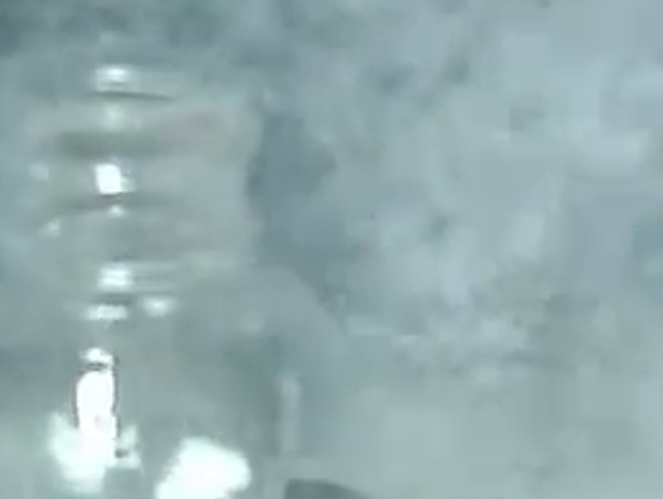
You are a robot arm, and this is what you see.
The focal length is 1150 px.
The distance between the camera and the open bottle located at [121, 193] comes out to 9.8 cm.
From the open bottle located at [121, 193] to point [648, 280] it is 5.1 cm.
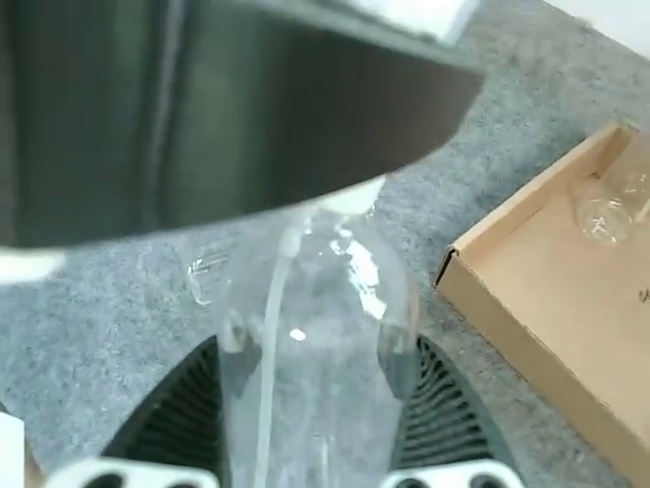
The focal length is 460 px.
The distance between the camera and point [627, 85] comes out to 37.5 cm.
From point [551, 185] to point [627, 85] it is 17.7 cm.
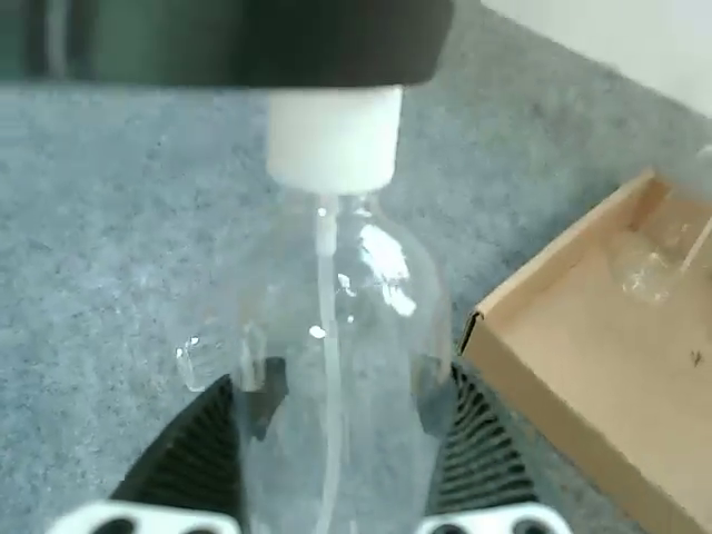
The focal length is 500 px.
The distance between the camera and point [88, 450] comes out to 22.0 cm.
From point [575, 361] to point [542, 130] it is 19.4 cm.
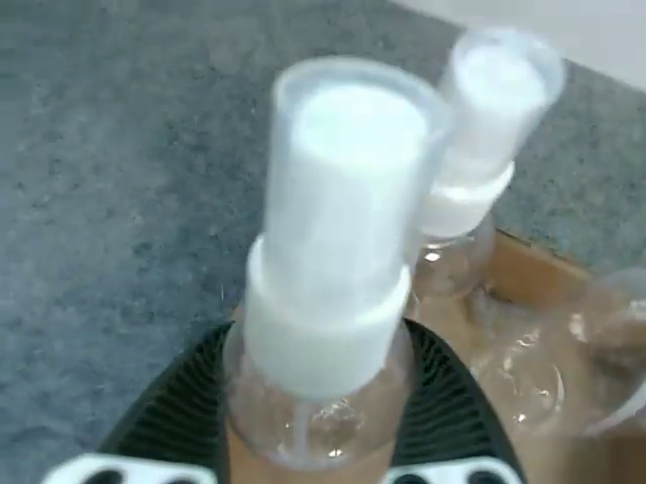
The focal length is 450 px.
The distance between the camera and point [629, 104] comes out to 24.8 cm.
From the cardboard box located at [535, 273] to point [629, 104] it is 14.2 cm.
